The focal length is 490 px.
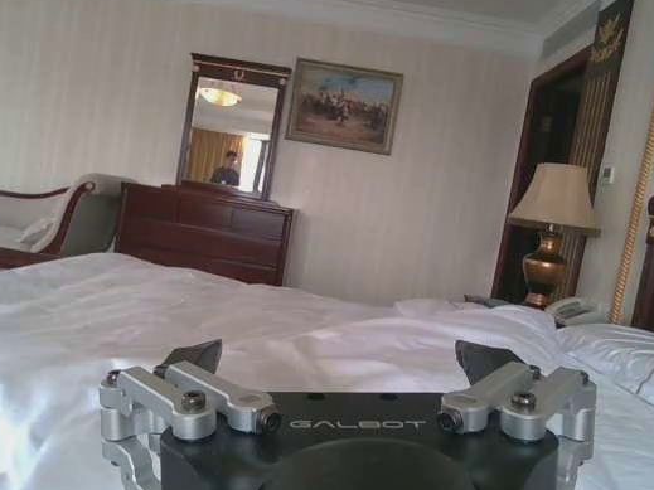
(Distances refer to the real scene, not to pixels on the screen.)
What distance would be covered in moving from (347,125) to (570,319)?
218.4cm

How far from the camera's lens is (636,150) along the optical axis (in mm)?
2251

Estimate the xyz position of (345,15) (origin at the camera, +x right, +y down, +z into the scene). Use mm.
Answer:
(140, -1715, 3642)

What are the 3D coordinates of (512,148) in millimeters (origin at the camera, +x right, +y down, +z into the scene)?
(1396, -735, 3731)

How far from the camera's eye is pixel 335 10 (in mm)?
3638

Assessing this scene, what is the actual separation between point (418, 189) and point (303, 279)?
111.3 cm

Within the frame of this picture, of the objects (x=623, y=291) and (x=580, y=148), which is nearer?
(x=623, y=291)

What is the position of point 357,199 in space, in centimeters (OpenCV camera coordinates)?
(22.7, -34.7, 375.2)

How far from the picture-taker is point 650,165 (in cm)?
214.6

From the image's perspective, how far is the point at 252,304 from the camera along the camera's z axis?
1.373 metres

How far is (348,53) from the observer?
12.024ft

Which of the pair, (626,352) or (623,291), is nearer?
(626,352)

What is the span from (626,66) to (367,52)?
70.48 inches

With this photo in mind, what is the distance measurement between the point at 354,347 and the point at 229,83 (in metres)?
3.334

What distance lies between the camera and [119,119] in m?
3.686

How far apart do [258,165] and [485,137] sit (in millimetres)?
1721

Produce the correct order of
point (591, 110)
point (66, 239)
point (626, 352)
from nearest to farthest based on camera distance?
point (626, 352)
point (591, 110)
point (66, 239)

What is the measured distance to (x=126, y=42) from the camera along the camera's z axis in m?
3.642

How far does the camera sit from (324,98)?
12.066ft

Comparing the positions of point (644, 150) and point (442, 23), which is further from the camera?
point (442, 23)

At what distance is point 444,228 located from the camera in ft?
12.376

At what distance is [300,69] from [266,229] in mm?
1283

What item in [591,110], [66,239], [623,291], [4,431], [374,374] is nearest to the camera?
[4,431]
